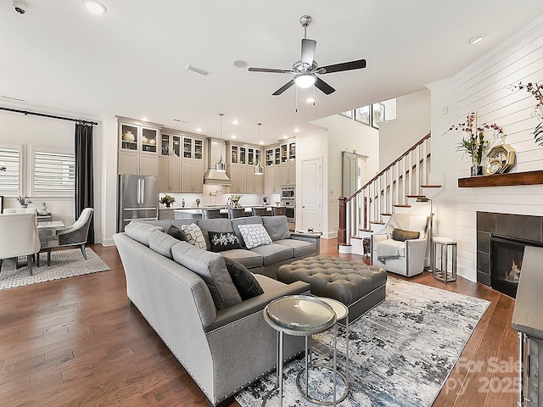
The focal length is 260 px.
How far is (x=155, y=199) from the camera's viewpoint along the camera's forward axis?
6520 mm

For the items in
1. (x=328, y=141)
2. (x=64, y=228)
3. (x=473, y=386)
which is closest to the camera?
(x=473, y=386)

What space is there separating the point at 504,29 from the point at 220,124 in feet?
17.9

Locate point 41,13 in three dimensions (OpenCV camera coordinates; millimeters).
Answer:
(-2348, -1949, 2629)

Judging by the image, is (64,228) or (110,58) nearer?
(110,58)

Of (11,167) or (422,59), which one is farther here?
(11,167)

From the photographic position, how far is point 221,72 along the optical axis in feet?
12.6

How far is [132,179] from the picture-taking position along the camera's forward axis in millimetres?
6152

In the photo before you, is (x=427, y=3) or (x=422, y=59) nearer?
(x=427, y=3)

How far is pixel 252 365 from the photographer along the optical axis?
1.58 meters

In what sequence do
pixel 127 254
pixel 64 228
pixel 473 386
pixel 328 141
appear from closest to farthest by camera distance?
pixel 473 386 → pixel 127 254 → pixel 64 228 → pixel 328 141

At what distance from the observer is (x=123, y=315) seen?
264 centimetres

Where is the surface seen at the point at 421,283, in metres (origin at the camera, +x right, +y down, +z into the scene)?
(2.14, 1.15, 3.67)

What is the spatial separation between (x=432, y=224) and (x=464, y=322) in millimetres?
2242

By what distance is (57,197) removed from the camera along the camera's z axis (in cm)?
590

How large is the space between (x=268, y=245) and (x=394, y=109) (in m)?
5.41

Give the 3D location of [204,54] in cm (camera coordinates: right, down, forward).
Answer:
(-88, -195, 337)

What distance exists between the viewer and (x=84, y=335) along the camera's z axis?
228 cm

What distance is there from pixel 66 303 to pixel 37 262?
7.27 ft

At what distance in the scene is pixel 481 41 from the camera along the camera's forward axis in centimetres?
311

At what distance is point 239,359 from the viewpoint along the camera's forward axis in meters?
1.50

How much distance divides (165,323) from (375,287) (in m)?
2.01

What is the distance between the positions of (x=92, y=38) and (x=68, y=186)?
4.31m
